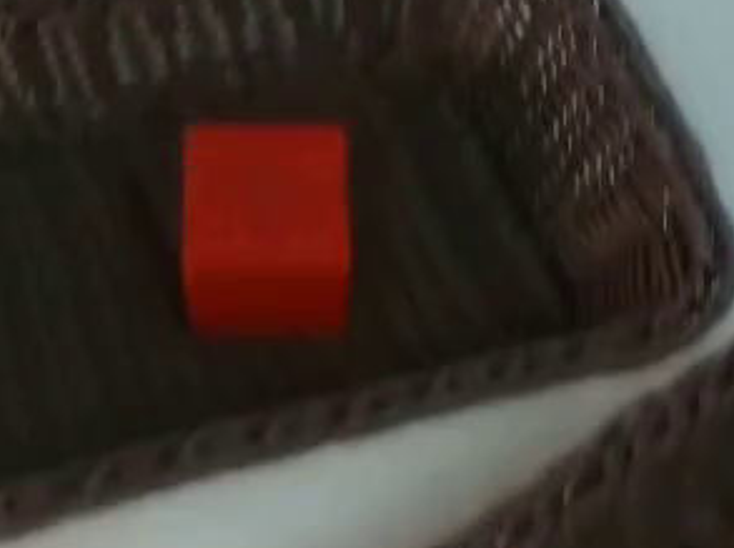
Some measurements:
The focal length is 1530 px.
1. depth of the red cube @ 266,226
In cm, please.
45.1 centimeters
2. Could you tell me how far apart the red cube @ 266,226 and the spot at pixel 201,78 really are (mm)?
103 millimeters
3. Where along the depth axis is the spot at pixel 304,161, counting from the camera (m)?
0.462 meters
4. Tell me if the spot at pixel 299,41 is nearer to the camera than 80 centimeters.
Yep
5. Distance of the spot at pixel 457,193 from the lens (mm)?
523 millimeters
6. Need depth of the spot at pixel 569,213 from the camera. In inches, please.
20.1 inches
